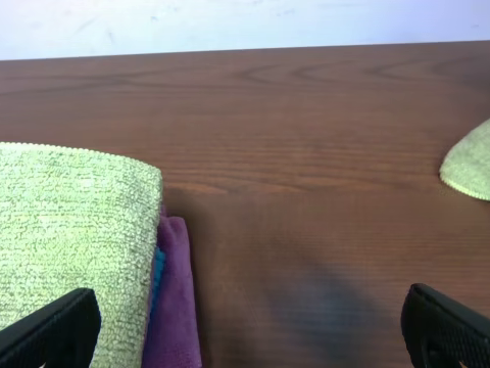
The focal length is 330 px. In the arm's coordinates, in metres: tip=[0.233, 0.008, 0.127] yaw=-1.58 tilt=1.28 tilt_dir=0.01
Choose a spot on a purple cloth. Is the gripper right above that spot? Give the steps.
Purple cloth: at (173, 352)
Going straight down, the gripper lands: below the image
Error right in the image: about -0.046 m
Error up in the image: about 0.030 m
Image right, in the arm's axes = (cos(yaw), sin(yaw)) = (cos(-1.58), sin(-1.58)) = (-0.009, -1.000)
Image up, in the arm's axes = (-sin(yaw), cos(yaw)) = (1.000, -0.009)
Move = error right * image right + error up * image up = -0.046 * (-0.009, -1.000) + 0.030 * (1.000, -0.009) = (0.030, 0.046) m
Target = tip + move = (0.233, 0.008) + (0.030, 0.046) = (0.263, 0.054) m
Length of the move = sqrt(0.030^2 + 0.046^2) = 0.055 m
Lined up (within 0.02 m)? 0.055 >= 0.02, so no
